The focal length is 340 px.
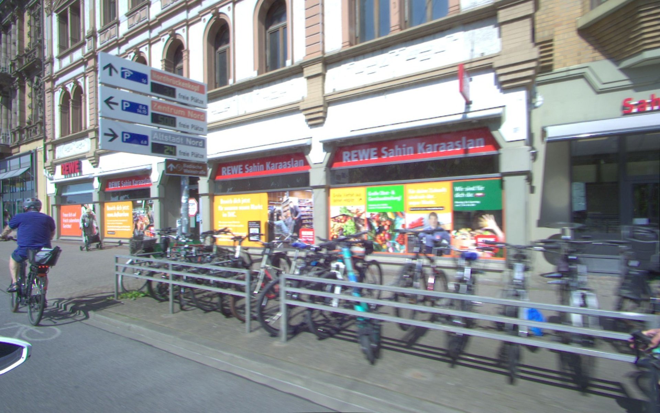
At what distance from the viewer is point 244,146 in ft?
34.2

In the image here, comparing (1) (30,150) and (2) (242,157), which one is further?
(1) (30,150)

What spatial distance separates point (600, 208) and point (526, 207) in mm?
4998

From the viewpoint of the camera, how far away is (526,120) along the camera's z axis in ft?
21.2

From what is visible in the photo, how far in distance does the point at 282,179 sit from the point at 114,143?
6814 mm

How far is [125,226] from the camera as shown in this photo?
48.3 feet

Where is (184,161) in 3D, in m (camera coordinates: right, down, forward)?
(-3.21, -1.08, 7.42)

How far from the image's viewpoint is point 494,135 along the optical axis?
6939 millimetres

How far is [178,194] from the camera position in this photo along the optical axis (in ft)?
44.8

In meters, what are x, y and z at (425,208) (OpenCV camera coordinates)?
(2.17, -0.10, 7.69)

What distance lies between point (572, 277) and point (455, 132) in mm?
4438

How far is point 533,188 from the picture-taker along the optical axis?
304 inches

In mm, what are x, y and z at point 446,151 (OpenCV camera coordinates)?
(2561, -1300, 7459)

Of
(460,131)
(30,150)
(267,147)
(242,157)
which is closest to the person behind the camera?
(460,131)

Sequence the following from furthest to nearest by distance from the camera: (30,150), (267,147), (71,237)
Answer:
(30,150), (71,237), (267,147)

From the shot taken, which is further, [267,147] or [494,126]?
[267,147]

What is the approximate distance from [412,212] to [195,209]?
9063 mm

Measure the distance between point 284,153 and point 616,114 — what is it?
7.78 m

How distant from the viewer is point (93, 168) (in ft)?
51.7

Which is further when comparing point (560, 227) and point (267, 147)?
point (267, 147)

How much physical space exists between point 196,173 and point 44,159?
56.2 feet

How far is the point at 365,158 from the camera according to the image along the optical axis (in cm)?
850

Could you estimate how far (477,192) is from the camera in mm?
7130
